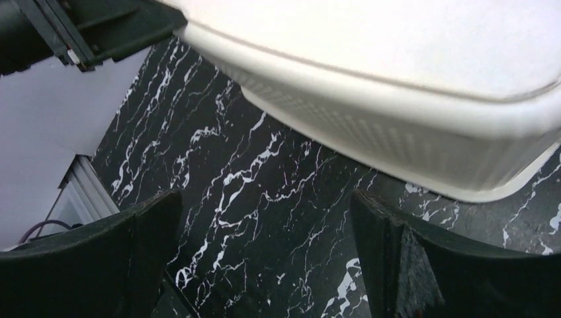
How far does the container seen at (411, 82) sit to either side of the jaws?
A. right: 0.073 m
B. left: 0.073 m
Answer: A. right: 0.073 m
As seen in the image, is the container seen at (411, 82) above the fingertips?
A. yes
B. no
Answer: A. yes
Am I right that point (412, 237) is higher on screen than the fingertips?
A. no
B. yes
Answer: A. no
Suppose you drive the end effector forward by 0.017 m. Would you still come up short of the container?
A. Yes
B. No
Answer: A. Yes
